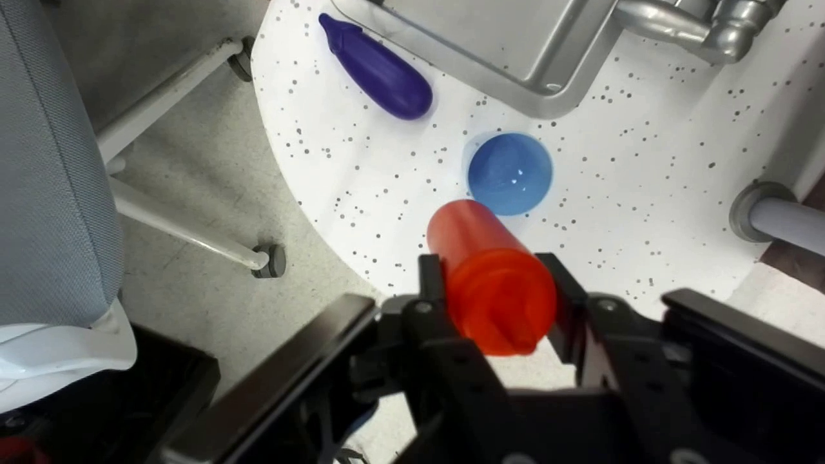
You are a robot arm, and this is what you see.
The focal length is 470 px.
<question>Keeping the faucet visible while masking the purple toy eggplant, from which side of the image should a card slide in: right or left?</question>
<answer>left</answer>
<question>To narrow the gap between the purple toy eggplant and the faucet by nudging only the faucet, which side of the faucet do you touch, left or right, in the camera's view?</question>
<answer>right</answer>
